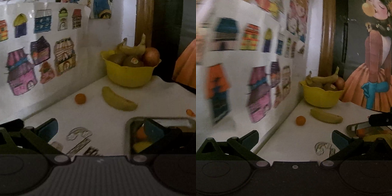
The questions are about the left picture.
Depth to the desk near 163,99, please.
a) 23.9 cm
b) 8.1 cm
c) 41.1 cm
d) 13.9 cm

c

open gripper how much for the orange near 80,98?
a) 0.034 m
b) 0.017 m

a

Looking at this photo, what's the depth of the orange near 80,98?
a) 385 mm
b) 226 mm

a

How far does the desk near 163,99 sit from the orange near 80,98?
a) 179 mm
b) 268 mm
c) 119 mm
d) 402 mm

b

